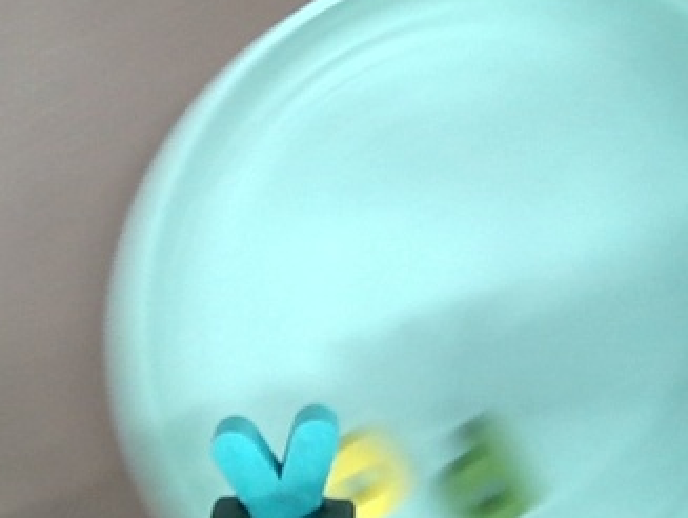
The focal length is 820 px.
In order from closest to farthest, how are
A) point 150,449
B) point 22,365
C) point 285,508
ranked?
point 285,508, point 150,449, point 22,365

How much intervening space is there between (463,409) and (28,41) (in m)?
0.16

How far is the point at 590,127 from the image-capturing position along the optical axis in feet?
0.74

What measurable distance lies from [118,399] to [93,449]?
0.02 metres

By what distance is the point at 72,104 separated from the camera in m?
0.22

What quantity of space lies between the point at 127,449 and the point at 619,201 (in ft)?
0.53

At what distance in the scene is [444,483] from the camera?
242mm

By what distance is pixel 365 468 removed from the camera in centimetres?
23.7

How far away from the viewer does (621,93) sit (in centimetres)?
22.2

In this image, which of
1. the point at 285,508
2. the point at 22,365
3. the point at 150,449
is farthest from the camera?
the point at 22,365

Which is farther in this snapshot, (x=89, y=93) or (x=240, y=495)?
(x=89, y=93)

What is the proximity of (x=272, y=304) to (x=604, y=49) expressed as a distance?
0.11 metres

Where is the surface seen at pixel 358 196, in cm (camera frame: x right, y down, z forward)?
(0.4, -1.7, 22.6)

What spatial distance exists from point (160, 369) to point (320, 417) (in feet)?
0.25

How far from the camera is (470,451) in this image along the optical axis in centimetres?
24.2

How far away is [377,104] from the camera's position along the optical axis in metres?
0.22

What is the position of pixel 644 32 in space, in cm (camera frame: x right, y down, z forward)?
(7.9, -5.9, 21.2)

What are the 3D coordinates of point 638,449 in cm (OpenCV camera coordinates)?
(8.9, 5.8, 24.6)

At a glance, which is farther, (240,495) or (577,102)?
(577,102)

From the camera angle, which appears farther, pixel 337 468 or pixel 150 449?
pixel 337 468

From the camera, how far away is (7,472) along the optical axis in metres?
0.24

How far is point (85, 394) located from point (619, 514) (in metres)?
0.16

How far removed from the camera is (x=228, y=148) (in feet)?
0.69
